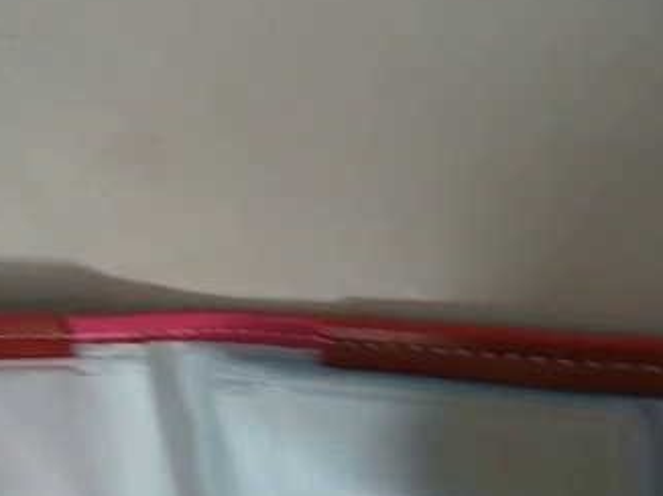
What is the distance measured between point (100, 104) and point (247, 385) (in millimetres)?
46

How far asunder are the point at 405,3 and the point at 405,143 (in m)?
0.016

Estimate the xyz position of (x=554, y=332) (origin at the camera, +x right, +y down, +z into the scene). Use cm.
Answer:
(2.6, 1.0, 9.6)

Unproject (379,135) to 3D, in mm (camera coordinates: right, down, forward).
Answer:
(6, -14, 98)

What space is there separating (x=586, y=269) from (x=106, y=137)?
6.9 centimetres

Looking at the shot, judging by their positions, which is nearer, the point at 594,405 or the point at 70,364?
the point at 594,405

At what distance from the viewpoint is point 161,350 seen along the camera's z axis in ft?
0.392

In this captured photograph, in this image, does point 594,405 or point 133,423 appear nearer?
point 594,405

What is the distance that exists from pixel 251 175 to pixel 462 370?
3.8 cm

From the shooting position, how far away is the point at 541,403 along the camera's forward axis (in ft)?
0.325

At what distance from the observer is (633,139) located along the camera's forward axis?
0.085 metres

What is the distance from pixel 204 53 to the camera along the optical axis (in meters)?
0.105

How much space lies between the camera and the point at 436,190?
0.097 m

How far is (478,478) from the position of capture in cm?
10.6

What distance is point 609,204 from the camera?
0.290ft

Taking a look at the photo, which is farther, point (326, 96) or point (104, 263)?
point (104, 263)

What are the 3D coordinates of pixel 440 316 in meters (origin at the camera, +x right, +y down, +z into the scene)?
(0.014, 0.009, 0.101)

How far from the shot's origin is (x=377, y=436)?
11.0cm

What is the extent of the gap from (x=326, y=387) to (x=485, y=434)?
0.023 metres

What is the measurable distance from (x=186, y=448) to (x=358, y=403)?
0.104 ft

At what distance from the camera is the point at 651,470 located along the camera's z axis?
0.095 m
